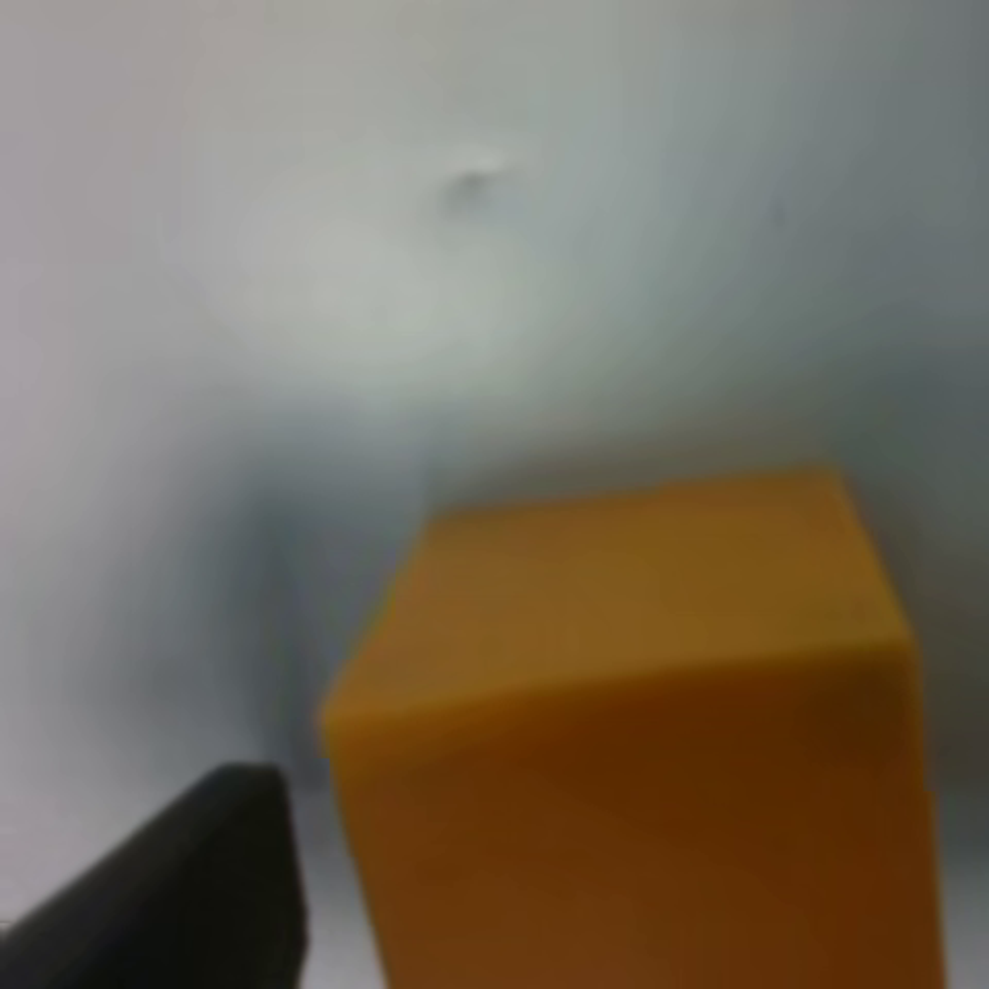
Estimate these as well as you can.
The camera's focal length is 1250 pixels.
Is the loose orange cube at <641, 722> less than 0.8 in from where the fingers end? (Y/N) N.
